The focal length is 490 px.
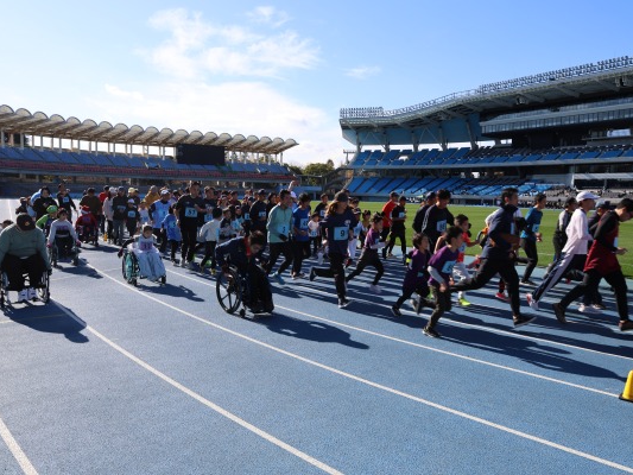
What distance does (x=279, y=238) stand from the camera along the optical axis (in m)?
10.1

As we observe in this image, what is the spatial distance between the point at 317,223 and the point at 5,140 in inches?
2752

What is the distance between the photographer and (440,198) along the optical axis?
28.5ft

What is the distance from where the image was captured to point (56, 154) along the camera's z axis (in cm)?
6809

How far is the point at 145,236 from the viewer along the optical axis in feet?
33.2

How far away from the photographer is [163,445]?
3.90 m

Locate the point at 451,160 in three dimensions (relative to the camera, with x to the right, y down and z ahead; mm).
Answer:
(19356, -10952, 69559)

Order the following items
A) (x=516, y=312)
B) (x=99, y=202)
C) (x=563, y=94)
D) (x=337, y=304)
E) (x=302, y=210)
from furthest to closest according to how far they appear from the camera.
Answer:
(x=563, y=94)
(x=99, y=202)
(x=302, y=210)
(x=337, y=304)
(x=516, y=312)

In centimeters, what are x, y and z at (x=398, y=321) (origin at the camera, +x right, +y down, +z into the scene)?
(130, 133, 772)

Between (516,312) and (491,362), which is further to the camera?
(516,312)

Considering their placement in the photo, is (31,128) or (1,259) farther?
(31,128)

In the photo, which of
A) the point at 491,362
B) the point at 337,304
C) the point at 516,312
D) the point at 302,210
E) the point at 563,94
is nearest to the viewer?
the point at 491,362

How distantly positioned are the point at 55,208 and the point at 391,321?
33.2 ft

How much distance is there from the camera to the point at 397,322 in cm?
764

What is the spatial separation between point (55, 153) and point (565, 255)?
2911 inches

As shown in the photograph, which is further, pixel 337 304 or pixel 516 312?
pixel 337 304

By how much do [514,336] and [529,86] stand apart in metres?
59.5

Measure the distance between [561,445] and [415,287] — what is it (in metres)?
3.87

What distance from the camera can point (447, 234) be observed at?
21.7 ft

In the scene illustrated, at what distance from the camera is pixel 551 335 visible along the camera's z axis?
22.9ft

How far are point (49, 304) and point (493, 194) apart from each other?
179ft

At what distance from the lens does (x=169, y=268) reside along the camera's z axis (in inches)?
484

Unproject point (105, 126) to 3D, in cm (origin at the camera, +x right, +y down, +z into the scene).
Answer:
(-2811, -1476, 6439)
